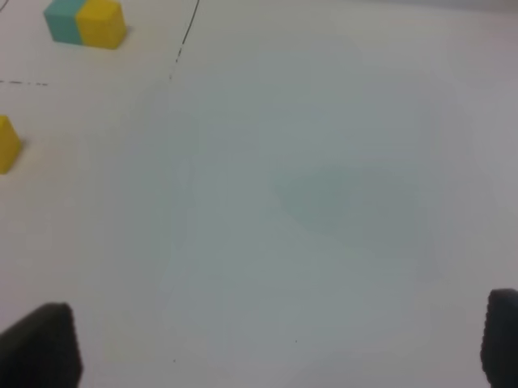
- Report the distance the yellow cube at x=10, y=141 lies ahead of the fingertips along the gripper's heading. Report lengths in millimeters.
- 350 millimeters
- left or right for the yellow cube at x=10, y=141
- left
